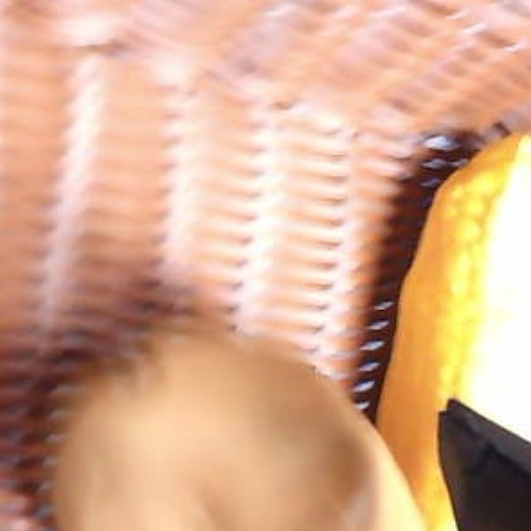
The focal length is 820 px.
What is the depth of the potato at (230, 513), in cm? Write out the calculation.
Physical span ≈ 6.8 cm
Edges: (56, 513), (418, 513)
Apparent span = 418 - 56 = 362 px
Distance = focal length × physical span / apparent span = 820 × 6.8 / 362 = 15.4 cm
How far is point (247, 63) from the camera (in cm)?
18.7
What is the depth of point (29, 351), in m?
0.173
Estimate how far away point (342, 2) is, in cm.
17.0
